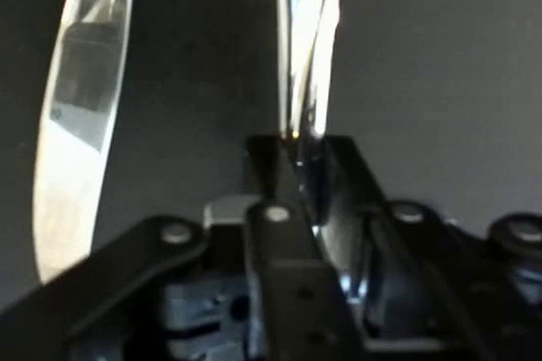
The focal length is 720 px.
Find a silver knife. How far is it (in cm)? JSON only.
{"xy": [90, 47], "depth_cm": 18.6}
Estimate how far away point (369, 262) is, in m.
0.133
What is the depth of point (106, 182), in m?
0.200
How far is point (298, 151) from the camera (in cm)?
17.0
